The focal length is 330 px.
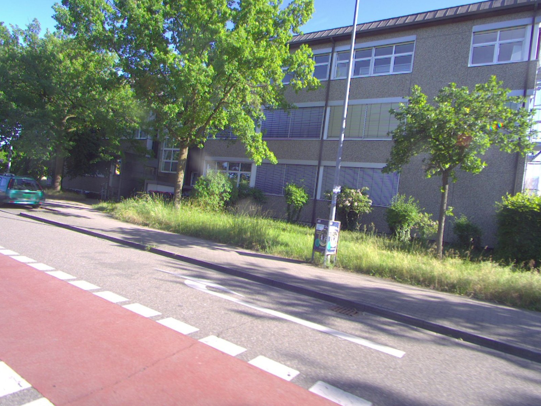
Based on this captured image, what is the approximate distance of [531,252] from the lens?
10475 mm

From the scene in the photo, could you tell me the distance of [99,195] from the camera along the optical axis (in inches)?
1298

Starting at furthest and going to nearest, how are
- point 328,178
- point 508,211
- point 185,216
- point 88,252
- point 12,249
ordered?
point 328,178, point 185,216, point 508,211, point 88,252, point 12,249

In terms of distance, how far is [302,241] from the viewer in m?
11.8

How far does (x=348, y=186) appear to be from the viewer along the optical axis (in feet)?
58.5

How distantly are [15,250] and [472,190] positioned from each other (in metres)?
18.5

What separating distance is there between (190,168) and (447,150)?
22.6 metres

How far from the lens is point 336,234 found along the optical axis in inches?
370

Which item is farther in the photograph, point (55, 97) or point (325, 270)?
point (55, 97)

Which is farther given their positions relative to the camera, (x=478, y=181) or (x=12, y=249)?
(x=478, y=181)

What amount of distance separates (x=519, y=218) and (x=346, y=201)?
7593 mm

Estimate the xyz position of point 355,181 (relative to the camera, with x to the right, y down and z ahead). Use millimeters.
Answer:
(5237, -1234, 20273)

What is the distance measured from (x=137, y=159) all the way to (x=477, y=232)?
2485 centimetres

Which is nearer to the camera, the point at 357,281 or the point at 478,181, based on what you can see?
the point at 357,281

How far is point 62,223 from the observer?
40.0 feet

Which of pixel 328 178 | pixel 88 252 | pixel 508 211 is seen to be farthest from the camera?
pixel 328 178

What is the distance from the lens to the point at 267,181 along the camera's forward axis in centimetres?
2384

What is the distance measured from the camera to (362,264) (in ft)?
30.3

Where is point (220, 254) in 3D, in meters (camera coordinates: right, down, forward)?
(-1.39, 1.39, 9.45)

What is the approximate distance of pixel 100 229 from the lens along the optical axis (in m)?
11.8

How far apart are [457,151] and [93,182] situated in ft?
115

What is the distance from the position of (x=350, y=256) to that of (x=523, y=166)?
11.9 meters

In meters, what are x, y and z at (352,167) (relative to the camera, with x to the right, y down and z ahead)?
(5.09, -2.09, 20.38)
